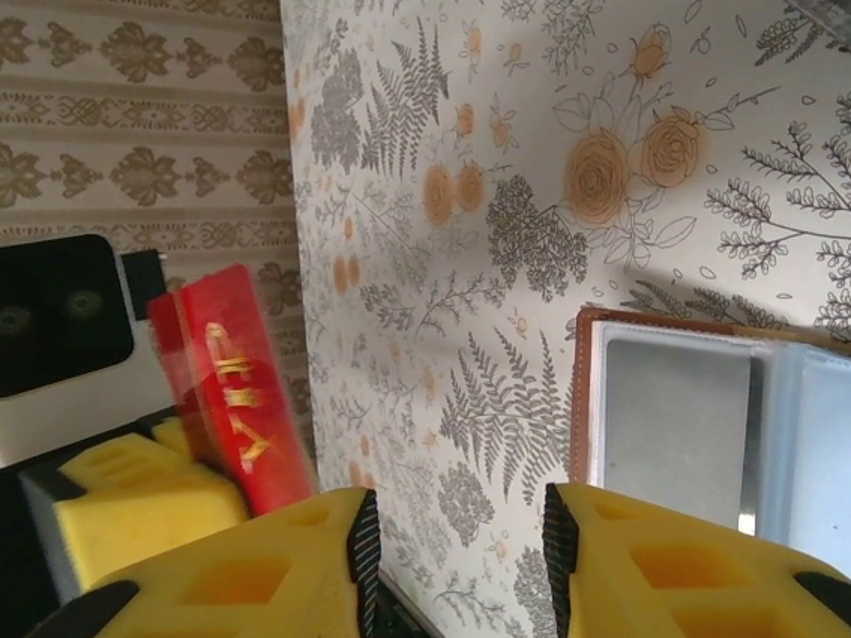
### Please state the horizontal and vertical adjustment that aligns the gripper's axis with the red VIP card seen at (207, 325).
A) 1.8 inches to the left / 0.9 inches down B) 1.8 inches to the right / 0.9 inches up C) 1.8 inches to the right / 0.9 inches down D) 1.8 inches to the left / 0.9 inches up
D

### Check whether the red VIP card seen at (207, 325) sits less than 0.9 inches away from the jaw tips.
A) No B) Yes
A

